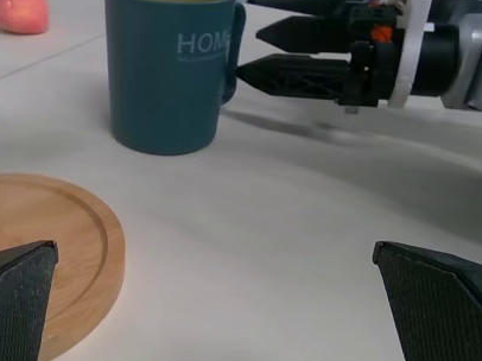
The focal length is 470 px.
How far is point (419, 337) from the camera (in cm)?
8.5
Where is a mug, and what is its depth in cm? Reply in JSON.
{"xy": [169, 63], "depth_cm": 27.7}
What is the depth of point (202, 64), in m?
0.283
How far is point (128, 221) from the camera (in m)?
0.260
